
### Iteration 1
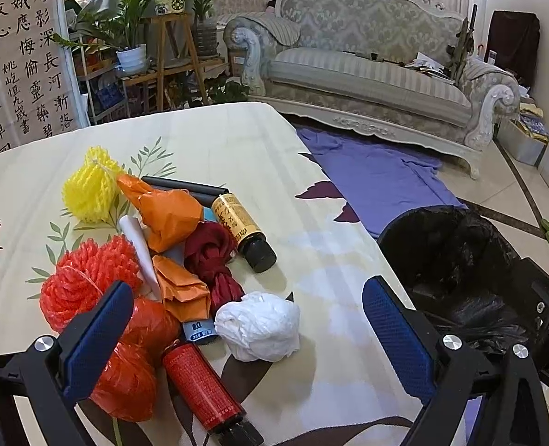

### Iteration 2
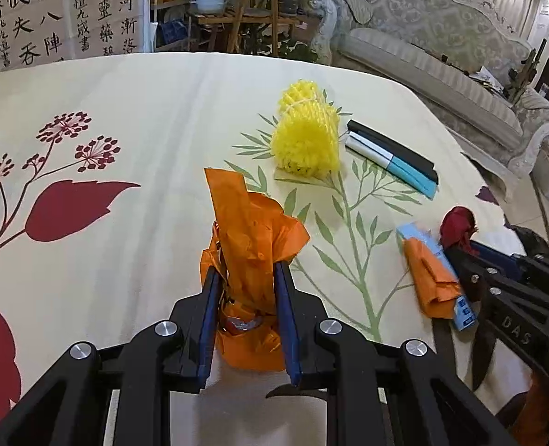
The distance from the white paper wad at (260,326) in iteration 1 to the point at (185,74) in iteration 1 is 58.8 inches.
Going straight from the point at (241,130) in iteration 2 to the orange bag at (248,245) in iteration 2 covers 6.2 inches.
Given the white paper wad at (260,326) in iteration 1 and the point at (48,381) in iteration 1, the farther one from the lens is the white paper wad at (260,326) in iteration 1.
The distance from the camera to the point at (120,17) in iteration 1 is 36.7 inches.
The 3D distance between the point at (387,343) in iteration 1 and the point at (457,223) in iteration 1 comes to 14.3 inches.
